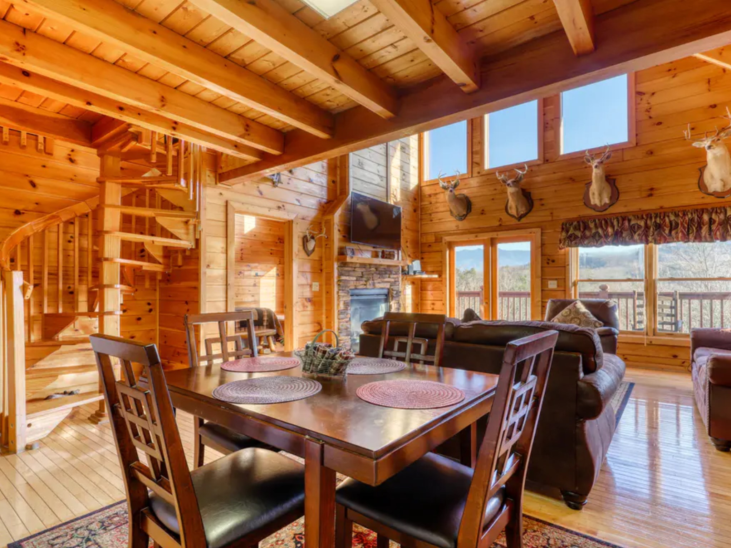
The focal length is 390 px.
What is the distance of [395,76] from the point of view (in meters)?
2.52

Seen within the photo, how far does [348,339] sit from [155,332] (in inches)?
100

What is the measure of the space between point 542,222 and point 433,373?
5185 mm

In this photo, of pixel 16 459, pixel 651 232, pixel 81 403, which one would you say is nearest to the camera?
pixel 16 459

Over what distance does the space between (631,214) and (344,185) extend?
4030 millimetres

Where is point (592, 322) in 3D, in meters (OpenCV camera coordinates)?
(2.60, 0.56, 4.55)

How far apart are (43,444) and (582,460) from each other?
353 cm

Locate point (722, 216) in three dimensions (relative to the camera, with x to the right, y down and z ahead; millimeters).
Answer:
(4355, -705, 4859)

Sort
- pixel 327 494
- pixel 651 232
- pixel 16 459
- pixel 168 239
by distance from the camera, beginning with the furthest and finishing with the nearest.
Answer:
pixel 651 232 > pixel 168 239 > pixel 16 459 > pixel 327 494

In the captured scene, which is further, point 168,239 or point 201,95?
point 168,239

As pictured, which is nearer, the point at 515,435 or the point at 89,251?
the point at 515,435

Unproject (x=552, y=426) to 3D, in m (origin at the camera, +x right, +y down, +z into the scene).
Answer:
(0.97, 0.79, 2.05)

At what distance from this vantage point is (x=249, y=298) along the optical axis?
252 inches

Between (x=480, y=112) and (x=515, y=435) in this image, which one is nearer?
(x=515, y=435)

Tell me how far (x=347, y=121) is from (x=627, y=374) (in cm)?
470

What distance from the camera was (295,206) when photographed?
5.28 m

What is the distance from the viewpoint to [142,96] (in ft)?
8.10

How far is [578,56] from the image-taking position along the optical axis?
6.56 feet

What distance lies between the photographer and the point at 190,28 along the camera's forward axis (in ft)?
6.67

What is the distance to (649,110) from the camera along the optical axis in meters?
5.41

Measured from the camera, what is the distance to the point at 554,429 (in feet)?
6.70

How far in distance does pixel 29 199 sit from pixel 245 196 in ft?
6.63

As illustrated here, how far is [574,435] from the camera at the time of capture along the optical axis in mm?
1990
